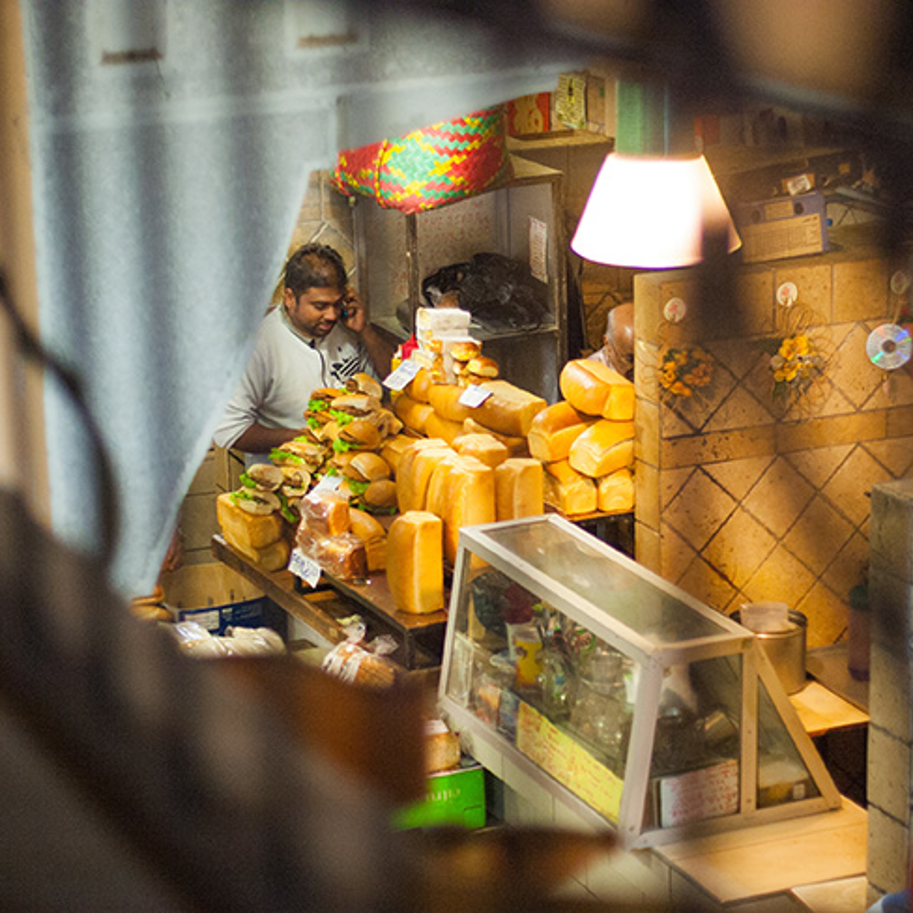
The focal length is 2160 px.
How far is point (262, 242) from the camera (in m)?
2.202
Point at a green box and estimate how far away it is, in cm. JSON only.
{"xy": [449, 799], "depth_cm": 456.8}
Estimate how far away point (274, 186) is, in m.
2.181
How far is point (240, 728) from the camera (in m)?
2.130
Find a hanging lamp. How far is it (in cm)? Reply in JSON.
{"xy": [650, 193], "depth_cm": 406.6}
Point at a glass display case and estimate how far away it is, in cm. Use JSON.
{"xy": [616, 687], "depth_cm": 447.4}
